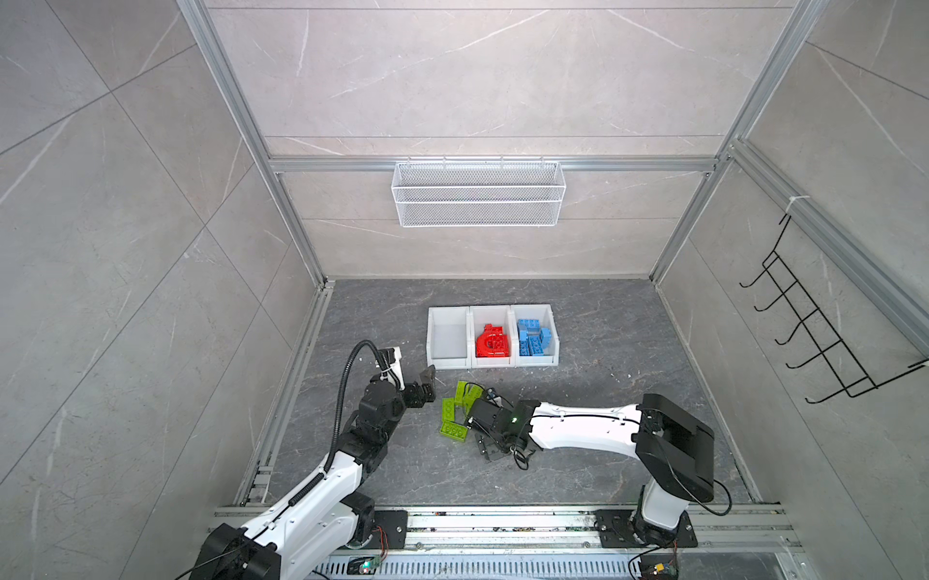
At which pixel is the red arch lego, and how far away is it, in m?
(492, 341), 1.015 m
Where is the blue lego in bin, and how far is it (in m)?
(525, 347), 1.021 m
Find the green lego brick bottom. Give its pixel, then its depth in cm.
(452, 429), 87.2 cm
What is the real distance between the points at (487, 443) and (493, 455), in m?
0.025
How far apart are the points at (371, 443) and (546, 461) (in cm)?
43.6
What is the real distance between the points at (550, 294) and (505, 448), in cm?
63.9
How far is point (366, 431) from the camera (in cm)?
64.5
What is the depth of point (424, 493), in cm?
80.1
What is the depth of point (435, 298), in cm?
118.5
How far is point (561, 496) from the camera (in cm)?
79.8
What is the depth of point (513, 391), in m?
0.959
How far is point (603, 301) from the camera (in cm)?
116.9
